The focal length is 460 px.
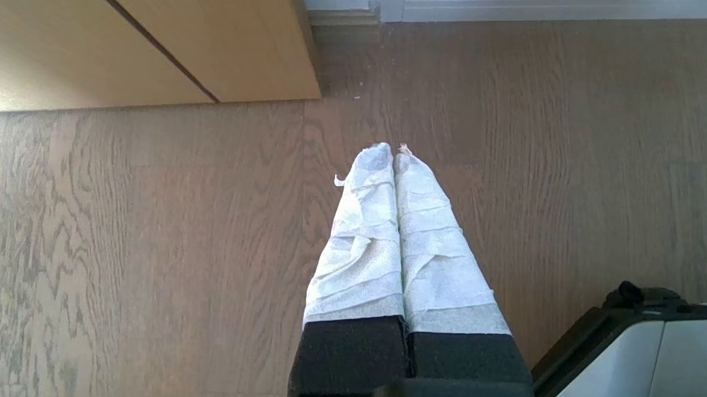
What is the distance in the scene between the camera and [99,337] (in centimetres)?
67.5

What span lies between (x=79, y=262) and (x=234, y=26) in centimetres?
45.8

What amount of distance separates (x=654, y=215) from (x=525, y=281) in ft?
0.685

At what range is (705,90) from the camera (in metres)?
0.679

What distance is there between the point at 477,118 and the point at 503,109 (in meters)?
0.042

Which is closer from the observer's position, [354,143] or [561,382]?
[561,382]

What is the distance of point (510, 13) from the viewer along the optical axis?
68.0 cm

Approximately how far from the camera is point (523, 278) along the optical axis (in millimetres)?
664

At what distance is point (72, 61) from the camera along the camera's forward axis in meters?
0.511

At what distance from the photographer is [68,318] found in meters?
0.678

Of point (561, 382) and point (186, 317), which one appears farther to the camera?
point (186, 317)

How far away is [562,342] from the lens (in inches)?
18.11

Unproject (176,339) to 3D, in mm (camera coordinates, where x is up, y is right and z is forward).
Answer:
(-206, -260, 672)

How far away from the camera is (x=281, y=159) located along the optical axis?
68.7 cm

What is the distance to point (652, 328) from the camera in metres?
0.403

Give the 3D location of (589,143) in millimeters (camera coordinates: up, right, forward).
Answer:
(82, 346, 677)

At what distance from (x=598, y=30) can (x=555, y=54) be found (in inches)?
3.02

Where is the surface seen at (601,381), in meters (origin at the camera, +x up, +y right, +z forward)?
(-0.158, 0.214, 0.403)

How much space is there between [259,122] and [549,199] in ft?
1.452

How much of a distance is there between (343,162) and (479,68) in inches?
9.86

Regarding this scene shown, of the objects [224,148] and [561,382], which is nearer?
[561,382]
